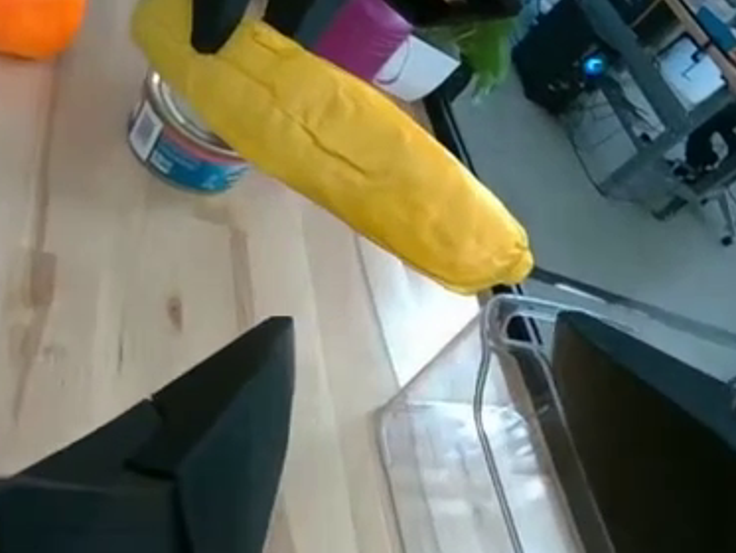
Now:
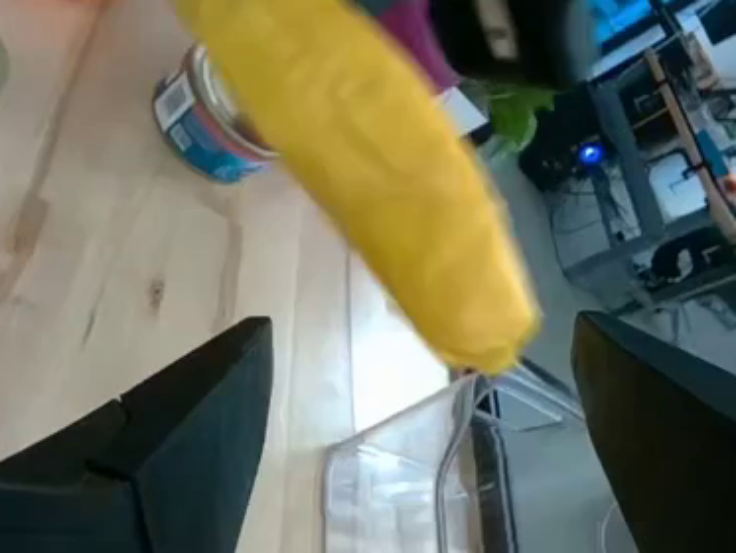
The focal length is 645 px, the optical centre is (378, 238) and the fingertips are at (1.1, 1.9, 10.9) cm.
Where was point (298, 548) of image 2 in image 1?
[369, 510]
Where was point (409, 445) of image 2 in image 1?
[456, 389]
